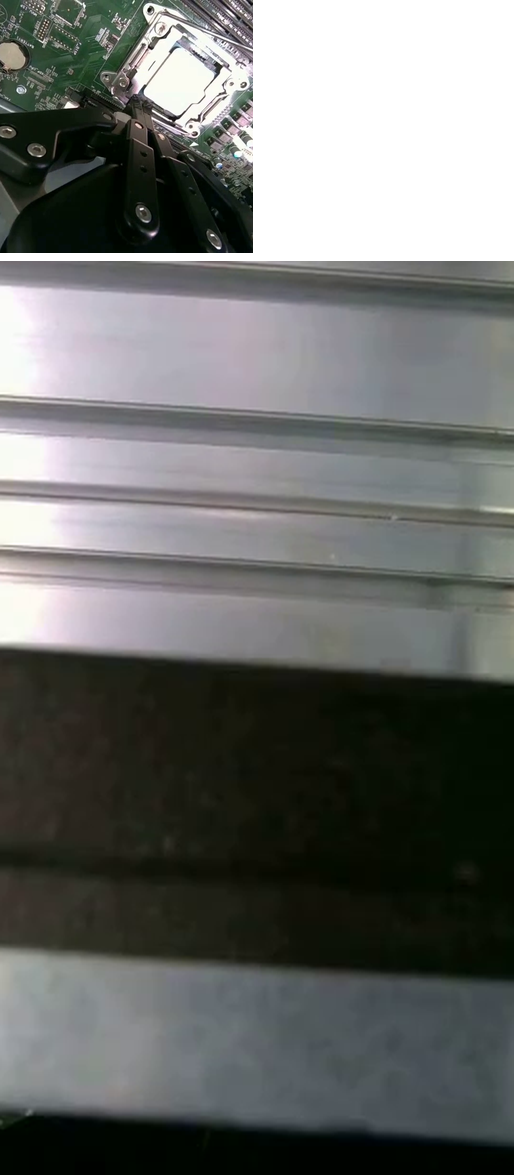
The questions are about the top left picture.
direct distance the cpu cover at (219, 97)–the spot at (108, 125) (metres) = 0.106
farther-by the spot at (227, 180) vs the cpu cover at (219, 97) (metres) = 0.056
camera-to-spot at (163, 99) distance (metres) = 0.165
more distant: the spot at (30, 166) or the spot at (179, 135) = spot at (179, 135)
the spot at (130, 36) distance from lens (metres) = 0.147
